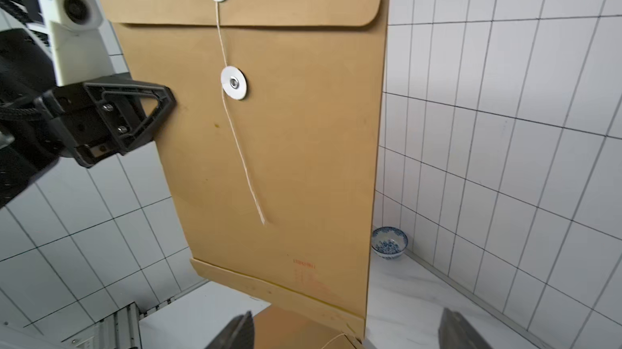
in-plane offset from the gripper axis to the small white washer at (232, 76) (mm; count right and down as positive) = [-93, -58]
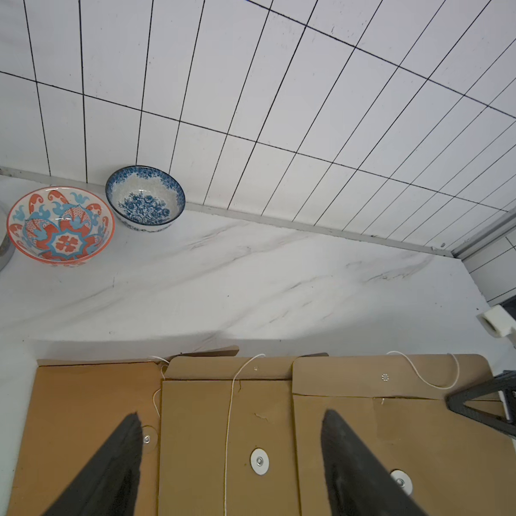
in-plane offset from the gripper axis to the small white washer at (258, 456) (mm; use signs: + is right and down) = [45, 257]
